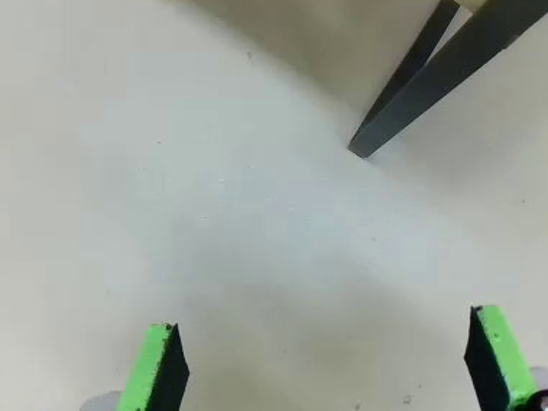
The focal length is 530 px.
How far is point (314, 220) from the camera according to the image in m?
0.231

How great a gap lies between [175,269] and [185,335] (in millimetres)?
29

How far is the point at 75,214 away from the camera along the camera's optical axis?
226 millimetres

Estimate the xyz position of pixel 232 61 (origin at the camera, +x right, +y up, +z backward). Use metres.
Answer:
(-0.019, 0.065, -0.233)

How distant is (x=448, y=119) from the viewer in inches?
9.30

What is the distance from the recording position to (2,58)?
22.9 centimetres

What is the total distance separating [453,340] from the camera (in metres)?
0.230

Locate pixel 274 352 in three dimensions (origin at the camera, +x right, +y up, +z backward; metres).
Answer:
(0.000, -0.065, -0.226)

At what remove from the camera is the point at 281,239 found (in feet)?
0.753

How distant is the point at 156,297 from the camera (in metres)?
0.225

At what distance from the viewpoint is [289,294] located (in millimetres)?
228

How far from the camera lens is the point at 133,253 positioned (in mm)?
226

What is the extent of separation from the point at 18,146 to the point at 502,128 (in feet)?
0.757

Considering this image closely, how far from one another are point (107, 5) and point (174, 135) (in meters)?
0.074

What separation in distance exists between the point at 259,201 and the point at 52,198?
0.309 feet

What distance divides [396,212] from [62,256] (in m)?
0.152

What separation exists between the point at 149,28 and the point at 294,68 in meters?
0.071

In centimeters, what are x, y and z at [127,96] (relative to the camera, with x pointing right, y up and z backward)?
(-6.6, 5.0, -23.0)
